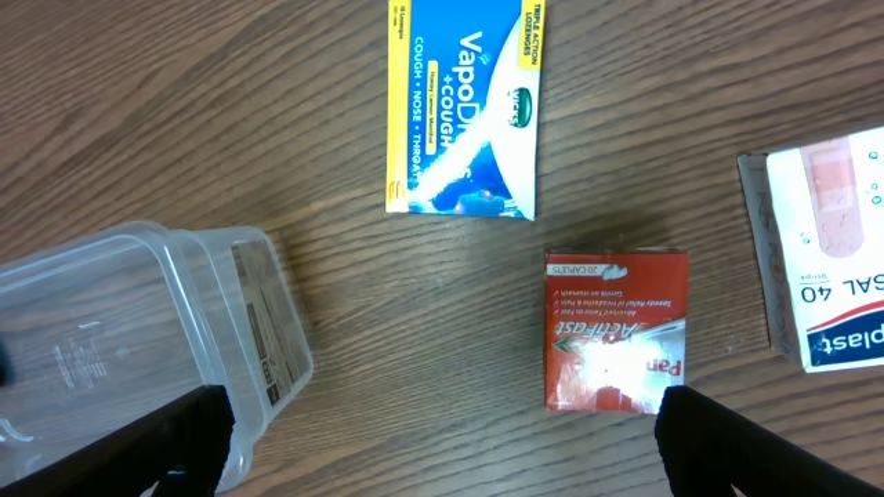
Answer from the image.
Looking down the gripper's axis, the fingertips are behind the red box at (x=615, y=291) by 5 in.
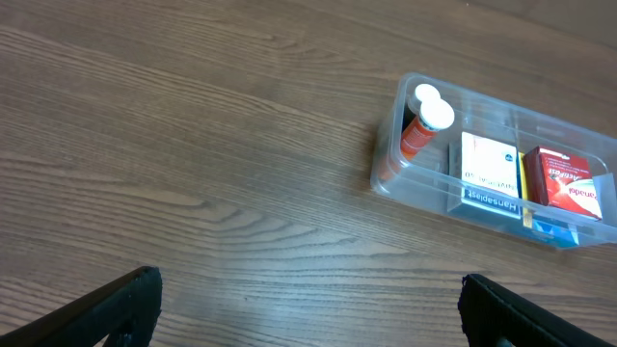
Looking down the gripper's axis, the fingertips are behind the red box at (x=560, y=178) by 11 in.
